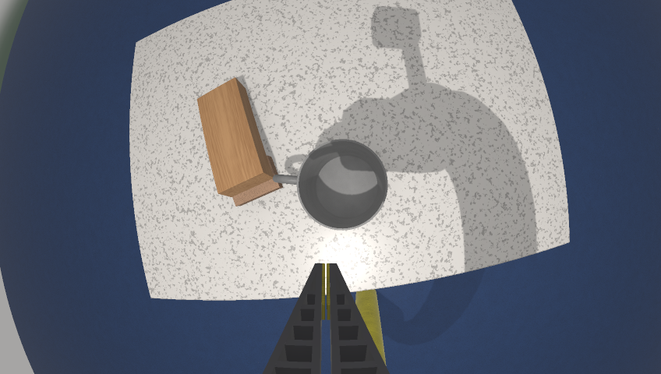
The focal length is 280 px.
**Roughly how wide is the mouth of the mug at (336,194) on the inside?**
Approx. 9.3 cm

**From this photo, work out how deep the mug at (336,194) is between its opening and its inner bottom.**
Approx. 10.3 cm

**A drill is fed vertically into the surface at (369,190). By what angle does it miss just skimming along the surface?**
Approx. 90°

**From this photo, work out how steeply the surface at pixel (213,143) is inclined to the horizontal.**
Approx. 9°

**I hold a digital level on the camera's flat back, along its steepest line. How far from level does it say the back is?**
Approx. 6°

